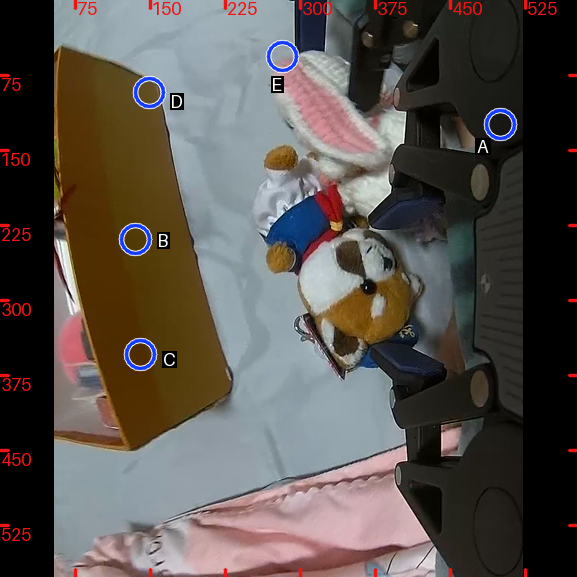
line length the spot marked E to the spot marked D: 0.121m.
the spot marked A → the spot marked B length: 0.213m.
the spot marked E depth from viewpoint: 0.226m.
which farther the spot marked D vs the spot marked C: The spot marked D.
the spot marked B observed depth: 0.212m.
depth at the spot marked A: 0.050m.
